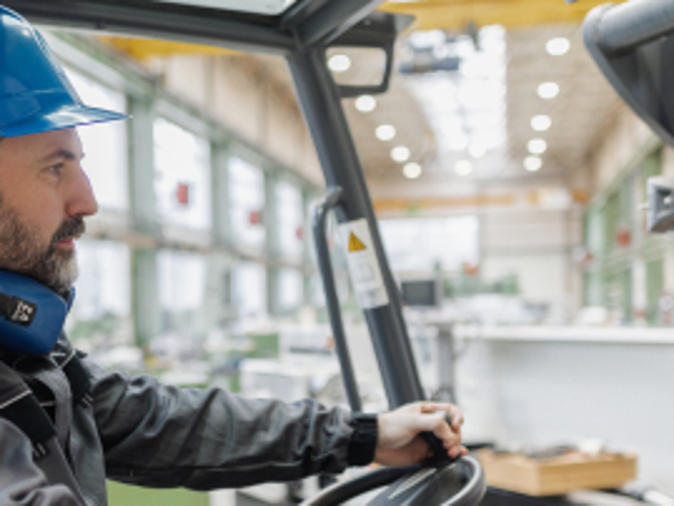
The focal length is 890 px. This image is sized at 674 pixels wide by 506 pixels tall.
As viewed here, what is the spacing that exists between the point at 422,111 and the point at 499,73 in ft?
13.5

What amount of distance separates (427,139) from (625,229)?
5625 millimetres

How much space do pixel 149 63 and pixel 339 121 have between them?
13.0 metres

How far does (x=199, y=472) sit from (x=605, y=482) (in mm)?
2451

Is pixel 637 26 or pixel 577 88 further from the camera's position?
pixel 577 88

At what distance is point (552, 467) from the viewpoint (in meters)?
3.68

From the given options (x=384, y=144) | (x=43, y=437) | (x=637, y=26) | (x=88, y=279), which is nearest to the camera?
(x=43, y=437)

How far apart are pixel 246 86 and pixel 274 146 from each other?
2797 mm

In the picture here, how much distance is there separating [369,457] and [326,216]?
84 centimetres

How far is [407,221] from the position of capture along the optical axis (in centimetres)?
2862

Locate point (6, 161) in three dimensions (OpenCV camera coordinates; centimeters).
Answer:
(-52, -14, 137)

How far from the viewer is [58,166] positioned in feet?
4.68

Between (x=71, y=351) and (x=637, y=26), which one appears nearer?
(x=71, y=351)

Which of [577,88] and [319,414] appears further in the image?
[577,88]

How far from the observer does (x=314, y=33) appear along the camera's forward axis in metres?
2.33

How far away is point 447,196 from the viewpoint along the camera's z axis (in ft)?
102

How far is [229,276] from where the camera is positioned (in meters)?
19.6

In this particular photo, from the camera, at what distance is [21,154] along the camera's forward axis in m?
1.39

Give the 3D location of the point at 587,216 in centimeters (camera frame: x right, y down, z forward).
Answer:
(878, -122, 3259)

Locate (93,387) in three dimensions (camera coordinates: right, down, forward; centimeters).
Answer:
(-50, 28, 180)

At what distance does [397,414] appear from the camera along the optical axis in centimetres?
179

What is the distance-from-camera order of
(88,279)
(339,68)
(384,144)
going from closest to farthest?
1. (339,68)
2. (88,279)
3. (384,144)

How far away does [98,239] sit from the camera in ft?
43.7
